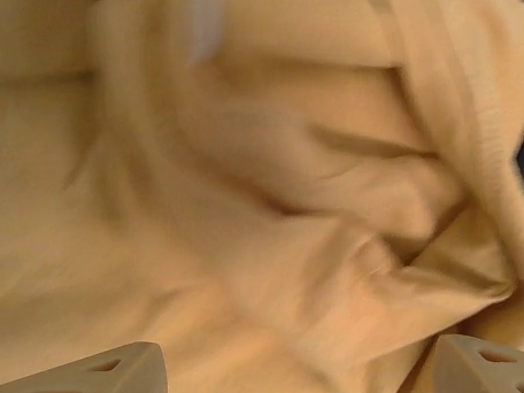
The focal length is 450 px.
Question: Measure the sideways offset of the cloth at 126,154 from the jaws. (Unit: inches)
Answer: 2.2 in left.

Question: What forward advance puts the fingertips level with the cloth at 126,154? (Unit: inches)
Answer: 2.7 in.

Question: To aim the TCP right at the cloth at 126,154, is that up or down in the image?
Answer: Up.

